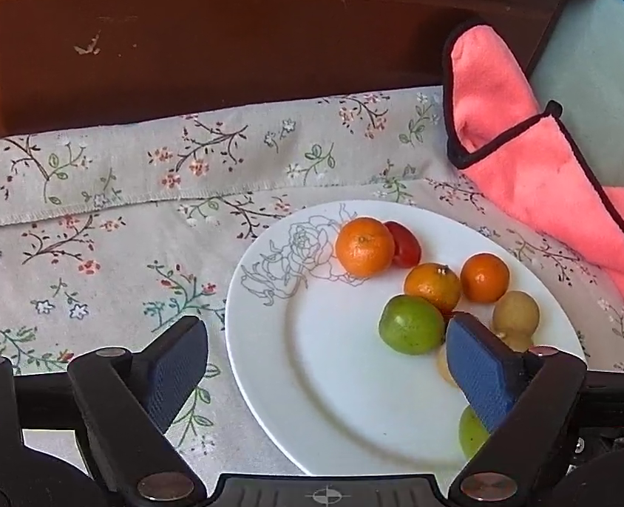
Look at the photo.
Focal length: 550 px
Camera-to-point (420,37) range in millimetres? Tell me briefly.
Point (420,37) lies at roughly 369mm from the camera.
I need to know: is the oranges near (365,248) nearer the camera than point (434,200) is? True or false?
True
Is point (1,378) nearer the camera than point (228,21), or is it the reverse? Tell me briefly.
For point (1,378) versus point (228,21), closer to the camera is point (1,378).
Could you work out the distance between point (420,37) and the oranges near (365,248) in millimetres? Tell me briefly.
The segment joining point (420,37) and the oranges near (365,248) has a length of 177mm.
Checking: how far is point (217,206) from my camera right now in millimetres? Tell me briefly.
The camera is separated from point (217,206) by 329mm.
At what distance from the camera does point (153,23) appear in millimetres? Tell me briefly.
From the lens, point (153,23) is about 280mm away.
